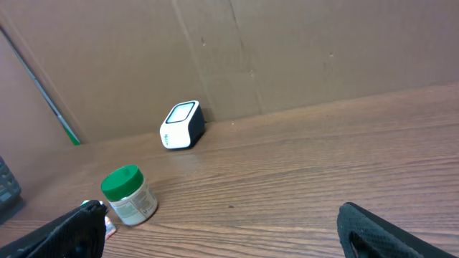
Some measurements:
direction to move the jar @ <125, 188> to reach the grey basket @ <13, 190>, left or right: left
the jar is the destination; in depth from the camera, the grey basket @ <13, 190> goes closer
